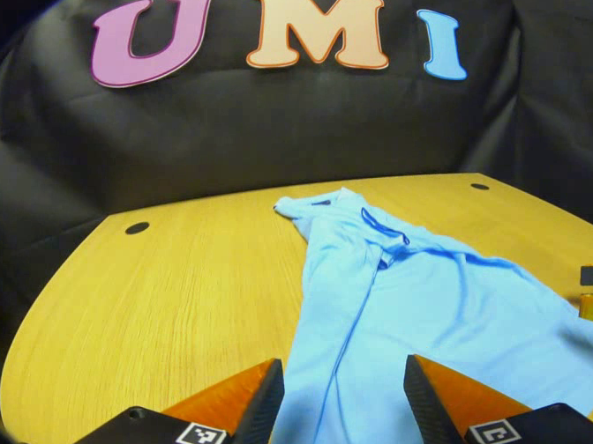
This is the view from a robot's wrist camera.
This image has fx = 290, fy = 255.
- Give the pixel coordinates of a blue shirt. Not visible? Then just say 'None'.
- (394, 321)
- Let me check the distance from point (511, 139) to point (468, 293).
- 30.0 inches.
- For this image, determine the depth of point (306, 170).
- 25.7 inches.
